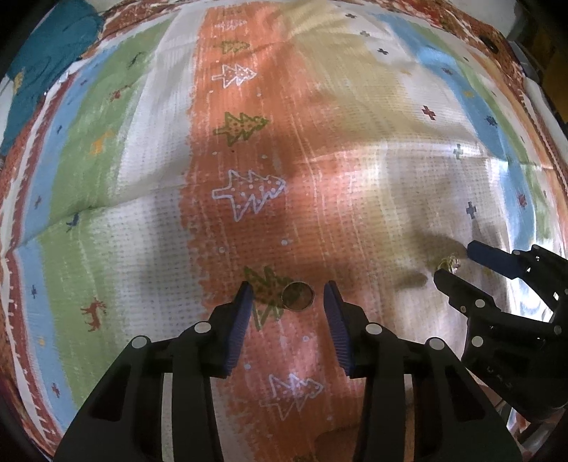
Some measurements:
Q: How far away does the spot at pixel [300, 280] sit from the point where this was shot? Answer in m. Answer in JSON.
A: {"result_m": 0.131}
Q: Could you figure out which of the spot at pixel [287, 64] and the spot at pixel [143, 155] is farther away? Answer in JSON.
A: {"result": "spot at pixel [287, 64]"}
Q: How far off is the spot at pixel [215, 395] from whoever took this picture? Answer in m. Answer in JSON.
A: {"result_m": 0.104}
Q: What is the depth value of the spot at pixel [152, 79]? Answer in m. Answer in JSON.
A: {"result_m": 0.159}
